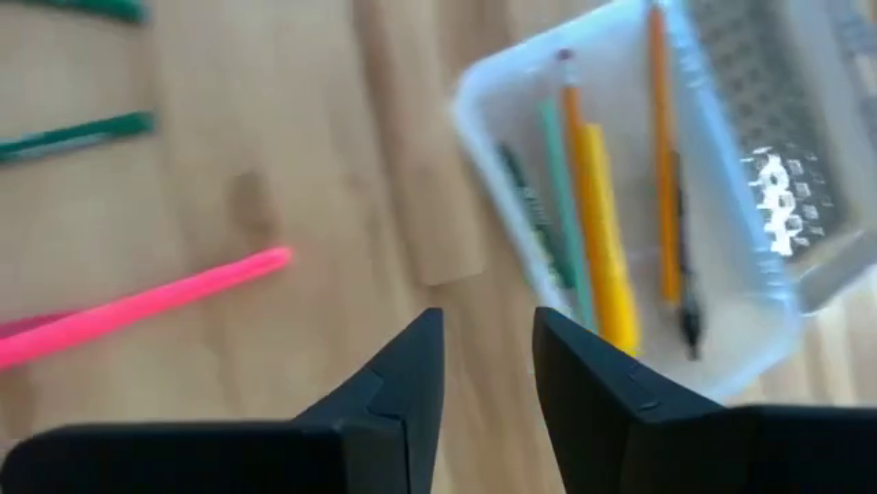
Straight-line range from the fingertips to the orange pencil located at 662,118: 22.2 centimeters.
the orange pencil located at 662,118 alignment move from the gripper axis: Right: 12.0 centimeters, up: 3.4 centimeters.
